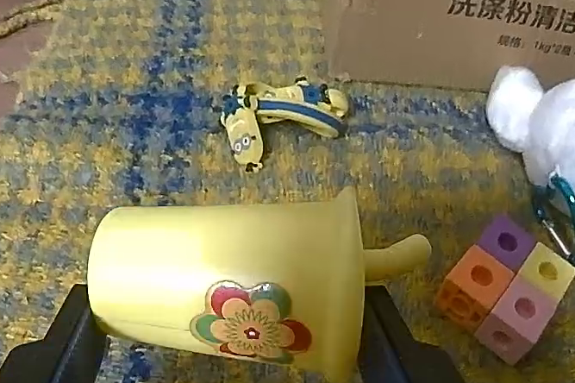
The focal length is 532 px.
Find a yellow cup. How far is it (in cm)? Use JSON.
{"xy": [226, 276], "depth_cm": 9.7}
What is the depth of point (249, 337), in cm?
9.5
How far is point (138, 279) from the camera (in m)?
0.10
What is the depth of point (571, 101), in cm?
17.8
